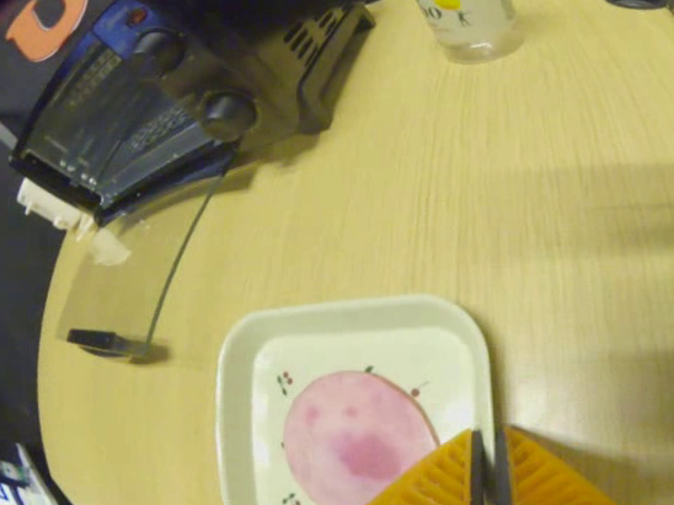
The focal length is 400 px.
Q: In this picture, how far from the camera is the spot at pixel <431, 17> (cm)?
A: 20.2 centimeters
Q: Tell me how far into the scene the plate at <241, 374> sits, measured from the camera. (Unit: cm)
A: 19.9 centimeters
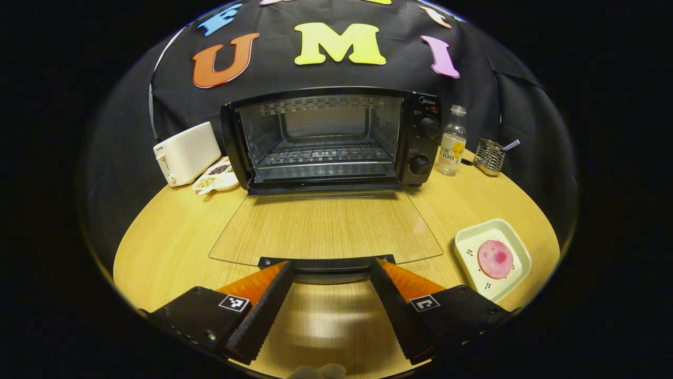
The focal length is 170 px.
Q: In this picture, how far from the camera is the divided snack dish at <215, 176> (cm)?
A: 33.7 centimeters
Q: Tell me how far into the scene the black electric oven at <420, 137> sits, measured from the camera. (Unit: cm)
A: 21.2 centimeters
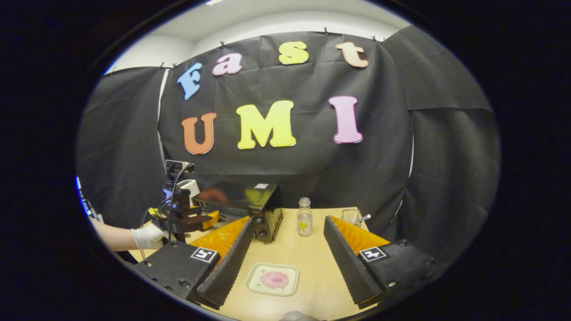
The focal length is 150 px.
Q: In this picture, how far from the camera is the oven at <243, 200> (cm)?
A: 47.3 centimeters
Q: Tell me how far into the scene the spot at pixel <308, 58> sits, measured from the camera. (Unit: cm)
A: 66.5 centimeters
